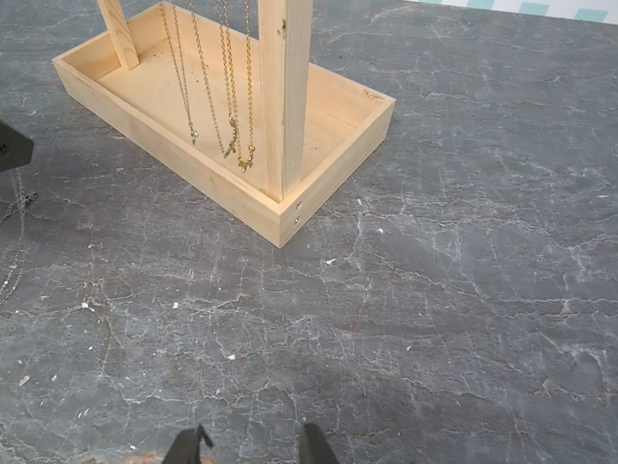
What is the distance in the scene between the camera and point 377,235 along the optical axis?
0.963 feet

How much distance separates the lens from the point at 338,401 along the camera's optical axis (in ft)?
0.72

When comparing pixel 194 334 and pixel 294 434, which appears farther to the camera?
pixel 194 334

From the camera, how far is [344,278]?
0.880 feet

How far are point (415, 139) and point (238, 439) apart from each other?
0.929ft

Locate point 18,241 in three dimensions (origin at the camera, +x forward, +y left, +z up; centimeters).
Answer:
(26.1, 23.2, -0.7)

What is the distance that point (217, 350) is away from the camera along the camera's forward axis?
22.8 cm

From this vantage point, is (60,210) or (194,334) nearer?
(194,334)

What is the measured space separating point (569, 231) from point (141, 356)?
0.32 m

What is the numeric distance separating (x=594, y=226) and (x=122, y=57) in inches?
18.35

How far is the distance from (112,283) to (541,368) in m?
0.28

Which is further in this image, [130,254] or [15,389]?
[130,254]

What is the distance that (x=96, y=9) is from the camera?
0.49m

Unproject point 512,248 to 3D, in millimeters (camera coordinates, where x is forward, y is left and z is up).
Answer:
(296, -145, -12)

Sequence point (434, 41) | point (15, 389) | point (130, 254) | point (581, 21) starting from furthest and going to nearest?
point (581, 21) → point (434, 41) → point (130, 254) → point (15, 389)

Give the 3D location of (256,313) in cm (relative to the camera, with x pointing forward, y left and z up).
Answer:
(24.5, 3.7, -5.2)

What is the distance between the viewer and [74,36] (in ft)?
1.47

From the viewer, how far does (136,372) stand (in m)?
0.21

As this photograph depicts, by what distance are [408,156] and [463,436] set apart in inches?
8.42

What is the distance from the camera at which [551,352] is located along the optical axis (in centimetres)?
25.1

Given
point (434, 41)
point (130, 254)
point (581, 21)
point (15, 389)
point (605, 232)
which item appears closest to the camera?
point (15, 389)

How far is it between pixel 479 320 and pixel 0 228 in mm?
367

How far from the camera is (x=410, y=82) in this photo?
1.374 feet
